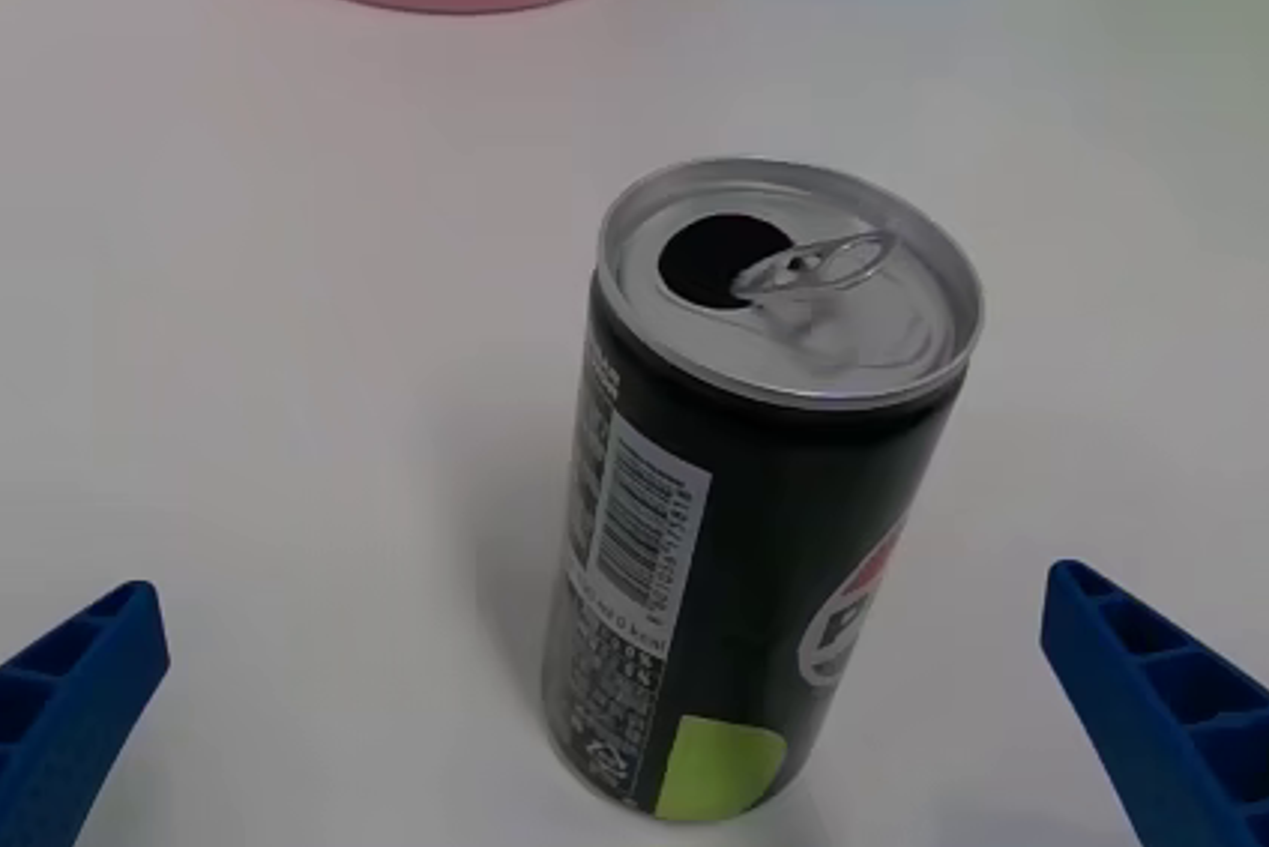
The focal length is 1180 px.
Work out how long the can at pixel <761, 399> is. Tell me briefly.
About 110 millimetres.
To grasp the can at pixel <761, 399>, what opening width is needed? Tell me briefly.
roughly 47 millimetres
